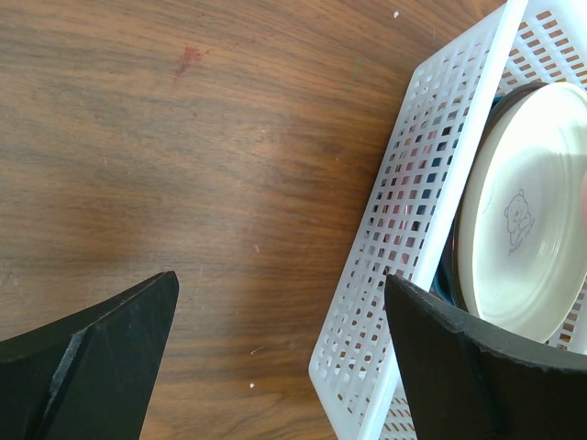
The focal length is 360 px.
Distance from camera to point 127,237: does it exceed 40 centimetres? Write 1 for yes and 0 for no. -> 0
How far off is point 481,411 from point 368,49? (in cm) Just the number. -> 26.6
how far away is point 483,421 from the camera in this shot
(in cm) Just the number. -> 7.1
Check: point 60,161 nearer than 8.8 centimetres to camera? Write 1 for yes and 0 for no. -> 0
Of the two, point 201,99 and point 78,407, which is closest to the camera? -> point 78,407
